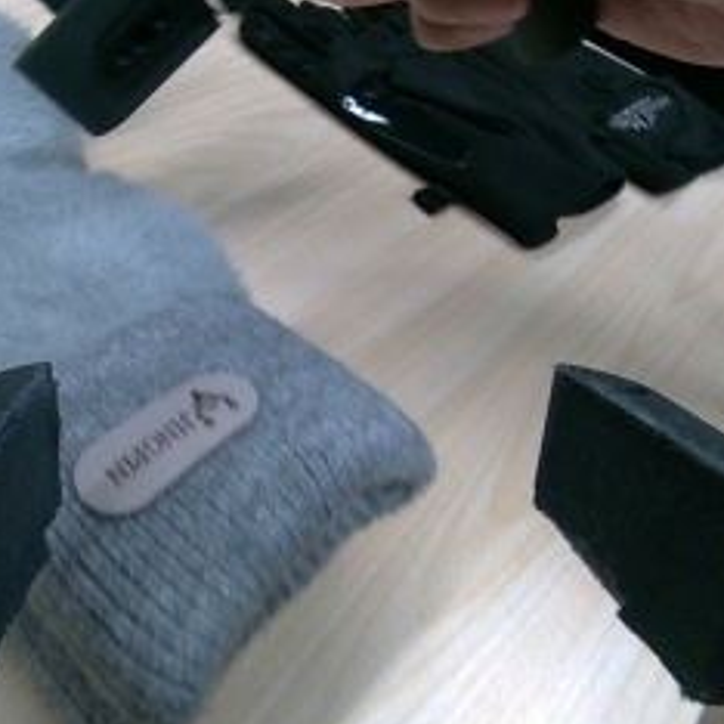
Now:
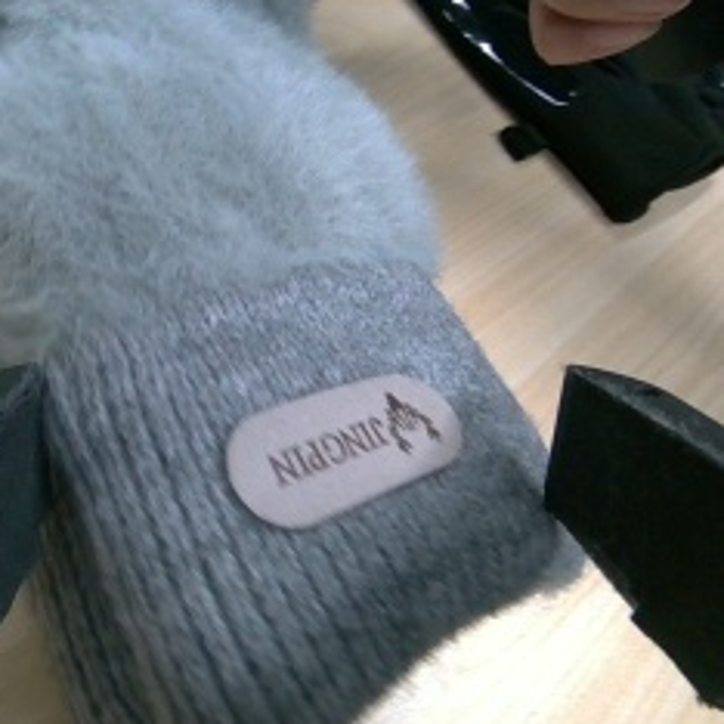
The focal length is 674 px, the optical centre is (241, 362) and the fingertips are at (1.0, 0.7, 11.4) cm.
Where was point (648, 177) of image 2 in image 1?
[547, 207]
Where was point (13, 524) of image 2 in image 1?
[26, 522]
